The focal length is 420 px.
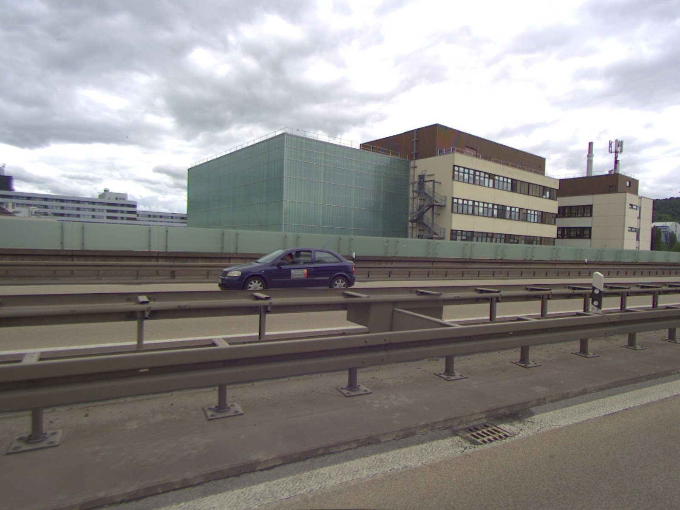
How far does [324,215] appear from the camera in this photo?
176 ft

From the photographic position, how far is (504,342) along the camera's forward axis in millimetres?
4886

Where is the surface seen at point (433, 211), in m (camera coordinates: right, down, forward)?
(13.21, -5.85, 58.95)

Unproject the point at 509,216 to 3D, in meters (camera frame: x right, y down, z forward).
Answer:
(27.05, -5.82, 66.22)

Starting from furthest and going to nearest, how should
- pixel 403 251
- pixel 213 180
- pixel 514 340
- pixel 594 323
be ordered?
1. pixel 213 180
2. pixel 403 251
3. pixel 594 323
4. pixel 514 340

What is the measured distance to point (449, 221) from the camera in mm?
56912

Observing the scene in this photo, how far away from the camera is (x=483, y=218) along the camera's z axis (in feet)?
202

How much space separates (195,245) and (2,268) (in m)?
6.68

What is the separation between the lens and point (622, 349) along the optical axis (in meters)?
6.23

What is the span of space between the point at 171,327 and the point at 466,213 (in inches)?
2237

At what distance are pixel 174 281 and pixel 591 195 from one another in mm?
84168

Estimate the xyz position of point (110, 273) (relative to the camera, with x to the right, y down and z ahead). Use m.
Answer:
(-9.13, 0.69, 16.80)

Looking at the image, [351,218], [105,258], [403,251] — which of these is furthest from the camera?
[351,218]

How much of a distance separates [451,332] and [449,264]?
20105 mm

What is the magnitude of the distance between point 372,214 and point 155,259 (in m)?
44.4

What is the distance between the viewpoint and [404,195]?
2465 inches

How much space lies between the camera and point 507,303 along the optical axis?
34.9 ft

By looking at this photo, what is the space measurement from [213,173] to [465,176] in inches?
1520

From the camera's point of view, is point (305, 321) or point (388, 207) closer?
point (305, 321)

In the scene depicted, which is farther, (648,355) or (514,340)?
(648,355)

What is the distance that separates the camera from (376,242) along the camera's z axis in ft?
75.6

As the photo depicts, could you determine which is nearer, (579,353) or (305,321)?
(579,353)

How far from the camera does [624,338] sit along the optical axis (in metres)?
6.88
